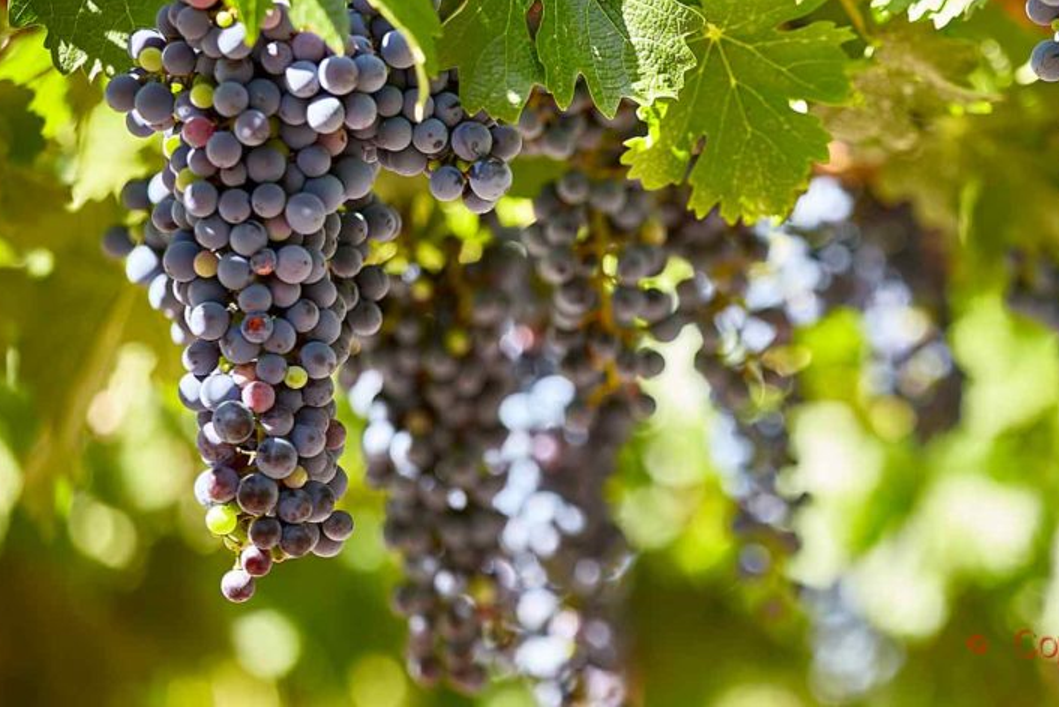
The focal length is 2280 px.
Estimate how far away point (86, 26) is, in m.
0.78
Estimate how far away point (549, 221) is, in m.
0.92
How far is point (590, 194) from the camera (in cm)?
91.8
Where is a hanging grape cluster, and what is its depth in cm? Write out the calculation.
Location: (275, 234)
Endpoints: (251, 593), (285, 5)
Size in the image = √((285 - 251)² + (593 - 5)²) = 589 px
Physical size ≈ 19.4 cm
Distance from the camera = focal length · physical size / size in the image = 2280 · 19.4 / 589 = 75.1 cm
